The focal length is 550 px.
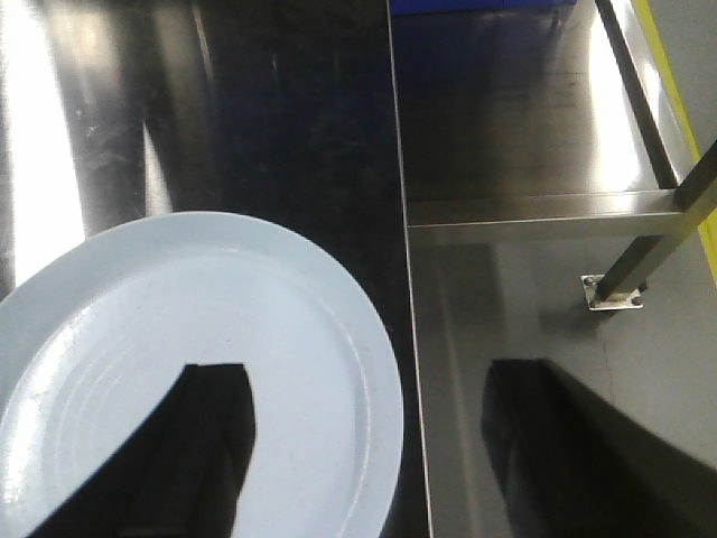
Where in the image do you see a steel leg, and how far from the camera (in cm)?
(638, 263), 88.4 cm

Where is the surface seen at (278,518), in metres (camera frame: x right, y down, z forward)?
(-0.031, 0.103, 0.220)

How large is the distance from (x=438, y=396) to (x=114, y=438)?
0.847 m

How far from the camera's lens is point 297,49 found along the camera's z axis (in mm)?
345

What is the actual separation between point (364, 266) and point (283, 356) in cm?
5.7

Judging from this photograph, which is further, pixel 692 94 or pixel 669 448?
pixel 692 94

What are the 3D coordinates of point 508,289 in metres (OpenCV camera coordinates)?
(0.296, 0.072, 1.114)

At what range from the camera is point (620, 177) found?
0.783 metres

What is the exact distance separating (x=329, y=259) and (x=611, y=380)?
3.003 ft

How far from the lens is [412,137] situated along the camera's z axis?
0.854 m

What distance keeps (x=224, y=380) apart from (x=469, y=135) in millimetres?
792

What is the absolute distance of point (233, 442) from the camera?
9.9 centimetres

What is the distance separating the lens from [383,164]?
0.298 metres

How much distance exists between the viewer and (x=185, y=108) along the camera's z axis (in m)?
0.326

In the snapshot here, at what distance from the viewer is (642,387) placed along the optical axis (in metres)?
0.997

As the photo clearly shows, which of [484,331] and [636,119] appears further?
[484,331]

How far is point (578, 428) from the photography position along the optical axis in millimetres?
90

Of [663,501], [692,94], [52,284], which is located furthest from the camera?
[692,94]
